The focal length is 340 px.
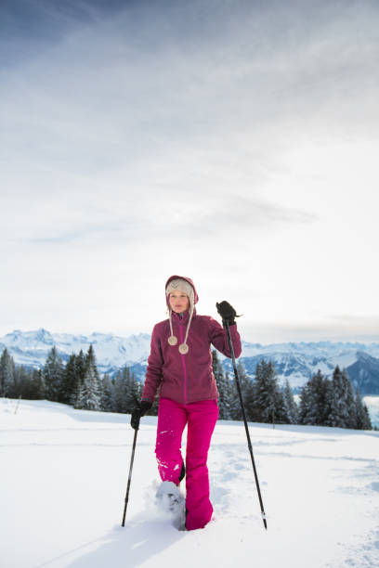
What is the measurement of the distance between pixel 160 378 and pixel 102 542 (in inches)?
58.1

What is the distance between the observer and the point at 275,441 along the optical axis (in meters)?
10.2

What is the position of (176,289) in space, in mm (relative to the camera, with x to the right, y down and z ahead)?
(-146, 55, 3691)

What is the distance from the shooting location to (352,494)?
3.90 m

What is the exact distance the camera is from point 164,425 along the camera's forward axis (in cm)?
325

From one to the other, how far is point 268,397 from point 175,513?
35.9 m

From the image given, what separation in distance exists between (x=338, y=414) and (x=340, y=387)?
332 centimetres

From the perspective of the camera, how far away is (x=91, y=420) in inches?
791

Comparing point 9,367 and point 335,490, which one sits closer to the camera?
point 335,490

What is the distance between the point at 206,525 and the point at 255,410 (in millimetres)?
36808

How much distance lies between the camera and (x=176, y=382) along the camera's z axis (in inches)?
135

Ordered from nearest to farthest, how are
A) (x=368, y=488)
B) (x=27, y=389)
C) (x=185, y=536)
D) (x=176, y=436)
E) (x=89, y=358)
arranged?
(x=185, y=536), (x=176, y=436), (x=368, y=488), (x=89, y=358), (x=27, y=389)

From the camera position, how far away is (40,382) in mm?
51844

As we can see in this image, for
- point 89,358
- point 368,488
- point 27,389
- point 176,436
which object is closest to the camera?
point 176,436

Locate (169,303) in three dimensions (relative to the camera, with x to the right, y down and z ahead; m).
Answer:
(-0.22, 0.22, 3.74)

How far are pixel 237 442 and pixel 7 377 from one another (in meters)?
61.1

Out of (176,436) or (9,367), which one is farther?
(9,367)

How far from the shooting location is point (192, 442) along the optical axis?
10.6 feet

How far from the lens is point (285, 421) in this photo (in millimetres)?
35031

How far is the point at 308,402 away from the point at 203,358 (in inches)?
1541

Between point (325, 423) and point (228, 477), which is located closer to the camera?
point (228, 477)

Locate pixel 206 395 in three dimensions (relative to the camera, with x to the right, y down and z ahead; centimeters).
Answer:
(17, 110, 335)

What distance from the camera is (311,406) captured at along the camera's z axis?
124 feet
